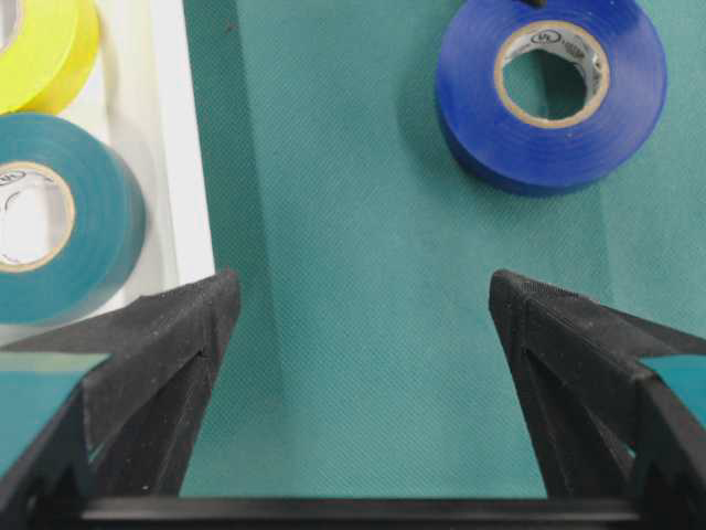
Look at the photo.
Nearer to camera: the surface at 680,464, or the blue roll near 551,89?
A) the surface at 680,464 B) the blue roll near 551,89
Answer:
A) the surface at 680,464
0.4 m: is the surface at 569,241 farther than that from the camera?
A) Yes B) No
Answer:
B) No
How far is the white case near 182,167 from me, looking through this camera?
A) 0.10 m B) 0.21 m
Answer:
B) 0.21 m
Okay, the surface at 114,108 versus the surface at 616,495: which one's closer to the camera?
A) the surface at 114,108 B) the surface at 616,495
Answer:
B) the surface at 616,495
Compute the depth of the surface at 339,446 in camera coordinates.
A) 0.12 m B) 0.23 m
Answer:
B) 0.23 m
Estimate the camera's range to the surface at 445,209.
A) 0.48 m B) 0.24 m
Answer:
B) 0.24 m
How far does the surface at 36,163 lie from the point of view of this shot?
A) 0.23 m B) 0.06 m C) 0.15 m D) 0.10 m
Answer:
A) 0.23 m
